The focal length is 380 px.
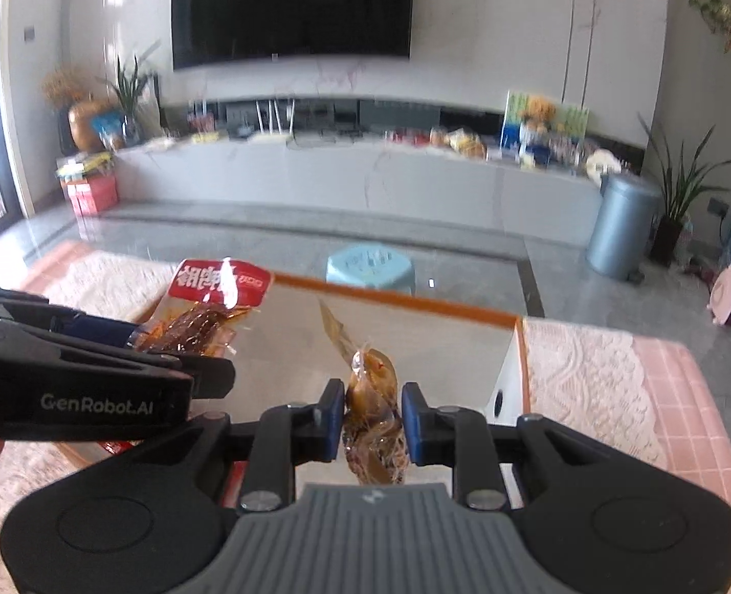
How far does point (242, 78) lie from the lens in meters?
1.64

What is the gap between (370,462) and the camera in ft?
0.43

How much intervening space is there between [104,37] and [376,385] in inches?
105.05

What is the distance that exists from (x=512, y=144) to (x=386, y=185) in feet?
1.99

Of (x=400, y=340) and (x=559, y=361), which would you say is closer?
(x=400, y=340)

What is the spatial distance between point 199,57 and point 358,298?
188.4cm

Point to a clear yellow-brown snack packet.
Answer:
[373,394]

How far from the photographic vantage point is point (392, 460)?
13.0 centimetres

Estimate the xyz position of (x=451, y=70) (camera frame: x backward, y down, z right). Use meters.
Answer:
(-1.442, -0.993, 0.372)

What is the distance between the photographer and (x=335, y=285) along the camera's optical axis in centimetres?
30.6

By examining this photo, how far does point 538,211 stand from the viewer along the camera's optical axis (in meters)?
1.47

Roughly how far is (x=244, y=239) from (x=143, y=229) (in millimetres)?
598

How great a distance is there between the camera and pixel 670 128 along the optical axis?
1.27 metres

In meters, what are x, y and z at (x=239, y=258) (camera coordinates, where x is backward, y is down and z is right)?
(-1.405, -0.148, -0.482)

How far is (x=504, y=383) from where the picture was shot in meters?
0.28

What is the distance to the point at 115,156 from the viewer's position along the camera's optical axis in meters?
1.71

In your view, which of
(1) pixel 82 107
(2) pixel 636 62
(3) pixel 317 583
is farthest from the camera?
(1) pixel 82 107

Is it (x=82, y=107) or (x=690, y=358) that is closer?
(x=690, y=358)
